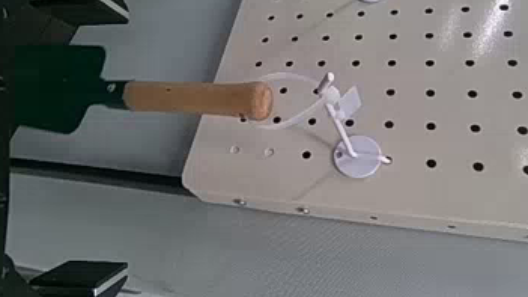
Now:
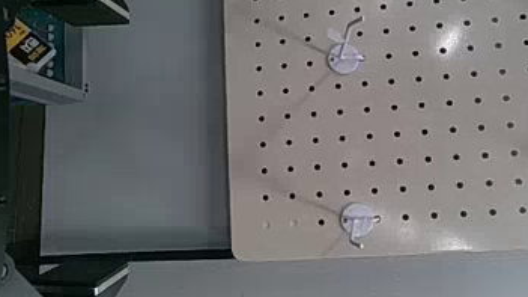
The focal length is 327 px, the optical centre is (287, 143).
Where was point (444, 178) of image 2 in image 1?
[495, 119]
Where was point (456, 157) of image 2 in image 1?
[517, 95]
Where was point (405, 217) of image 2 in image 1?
[430, 164]
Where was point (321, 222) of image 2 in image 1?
[306, 154]
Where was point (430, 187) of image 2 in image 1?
[474, 128]
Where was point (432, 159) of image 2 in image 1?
[478, 94]
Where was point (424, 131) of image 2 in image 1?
[470, 63]
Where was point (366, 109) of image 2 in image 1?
[392, 36]
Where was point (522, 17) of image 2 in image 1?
out of view
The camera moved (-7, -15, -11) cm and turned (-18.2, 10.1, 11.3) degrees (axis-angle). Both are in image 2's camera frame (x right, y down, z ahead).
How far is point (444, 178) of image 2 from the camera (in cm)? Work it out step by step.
Match in image 1: (495, 119)
Lens distortion: small
Without the rotation = (495, 119) rotated by (18.2, -10.1, -11.3) degrees = (418, -20)
Disparity in y = -20 − 178 = -198 px
Pixels from centre = -20 − 143 = -163 px
Depth = (focal length × move down − pixels from centre × move ahead) / disparity = (327 × (-15) − (-163) × (-11)) / (-198) = (-4905 − 1793) / (-198) = -6698 / (-198) = 33.8 cm
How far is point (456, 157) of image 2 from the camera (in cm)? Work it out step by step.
Match in image 1: (517, 95)
Lens distortion: small
Without the rotation = (517, 95) rotated by (18.2, -10.1, -11.3) degrees = (437, -50)
Disparity in y = -50 − 157 = -207 px
Pixels from centre = -50 − 143 = -193 px
Depth = (focal length × move down − pixels from centre × move ahead) / disparity = (327 × (-15) − (-193) × (-11)) / (-207) = (-4905 − 2123) / (-207) = -7028 / (-207) = 34.0 cm
